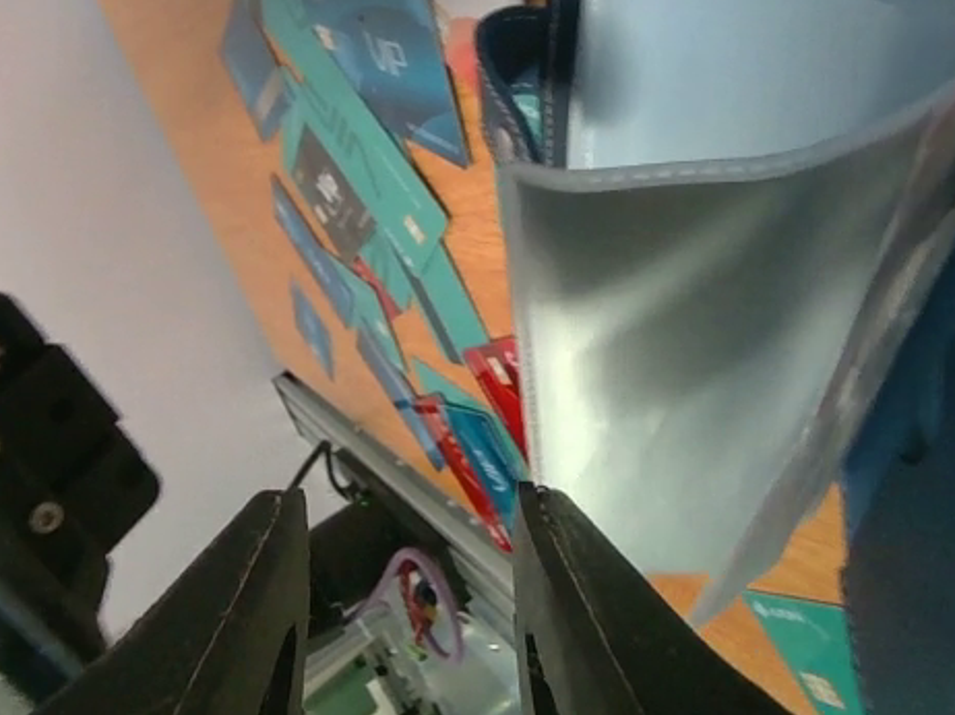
Measured along the approach axis, the fingertips are short of the blue credit card @ (373,21) by 0.171m.
To line up with the blue credit card @ (373,21), the gripper must shift left.
